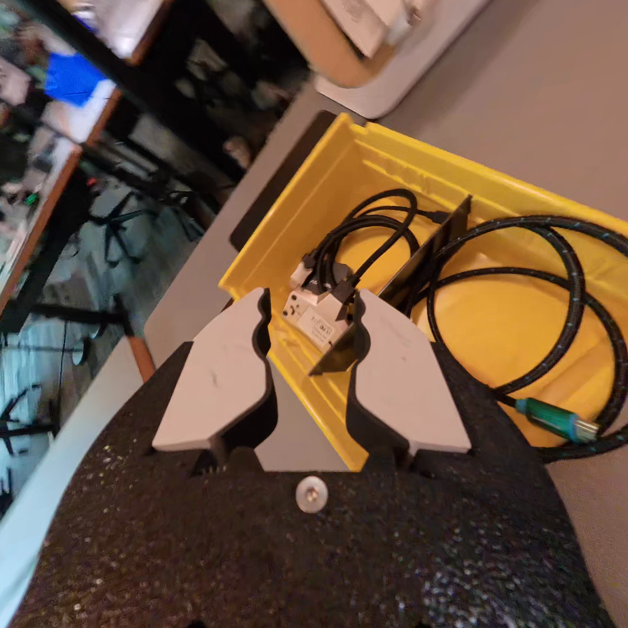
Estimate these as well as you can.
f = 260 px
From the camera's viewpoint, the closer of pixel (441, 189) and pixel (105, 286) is pixel (441, 189).
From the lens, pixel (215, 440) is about 2.4 inches away.
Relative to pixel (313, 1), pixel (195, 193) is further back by 48.8 inches.
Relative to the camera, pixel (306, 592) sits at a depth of 1.5 inches.
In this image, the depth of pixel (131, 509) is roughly 2.0 inches.
